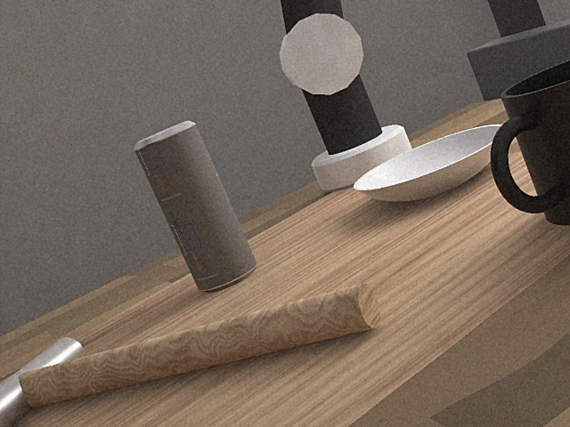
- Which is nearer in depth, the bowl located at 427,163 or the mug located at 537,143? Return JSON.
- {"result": "mug"}
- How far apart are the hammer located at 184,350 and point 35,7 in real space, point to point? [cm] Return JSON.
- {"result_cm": 381.7}
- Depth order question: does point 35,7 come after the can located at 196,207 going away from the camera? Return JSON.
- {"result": true}
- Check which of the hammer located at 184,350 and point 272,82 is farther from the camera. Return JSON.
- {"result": "point 272,82"}
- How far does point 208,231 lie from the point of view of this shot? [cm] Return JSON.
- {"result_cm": 67.0}
